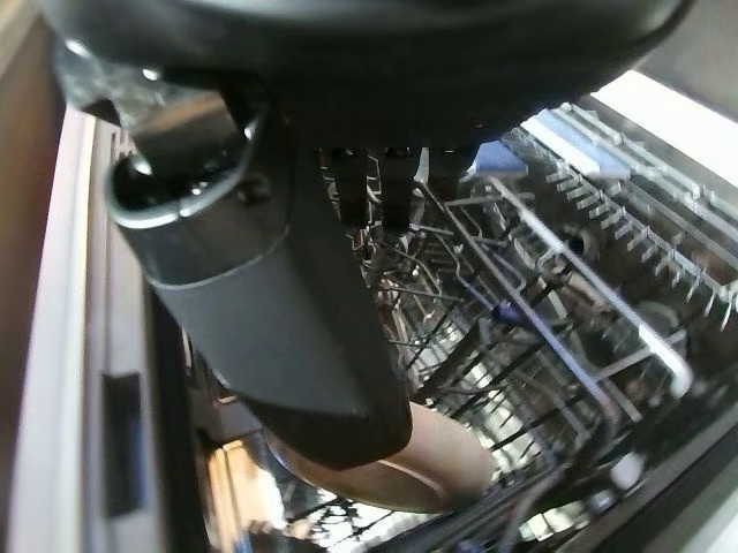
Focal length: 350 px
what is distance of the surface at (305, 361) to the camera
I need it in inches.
2.7 inches.

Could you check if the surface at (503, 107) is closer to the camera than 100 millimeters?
Yep.

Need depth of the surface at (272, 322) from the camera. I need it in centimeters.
6.2 centimeters.

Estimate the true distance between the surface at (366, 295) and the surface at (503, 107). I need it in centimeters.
4.9 centimeters.

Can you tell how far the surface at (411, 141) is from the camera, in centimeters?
7.0 centimeters.

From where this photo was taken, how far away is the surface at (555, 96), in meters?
0.062 meters.

